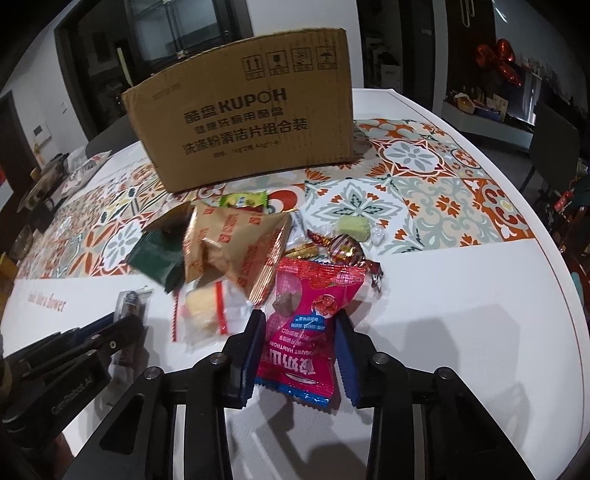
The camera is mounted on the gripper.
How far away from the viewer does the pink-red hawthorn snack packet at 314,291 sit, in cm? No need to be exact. 11cm.
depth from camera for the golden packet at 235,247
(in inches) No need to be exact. 5in.
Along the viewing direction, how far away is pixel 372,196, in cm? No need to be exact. 20cm.
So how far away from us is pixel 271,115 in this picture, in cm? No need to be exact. 19cm.
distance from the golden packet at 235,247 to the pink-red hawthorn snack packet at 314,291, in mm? 58mm.
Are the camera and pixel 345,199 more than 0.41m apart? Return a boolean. False
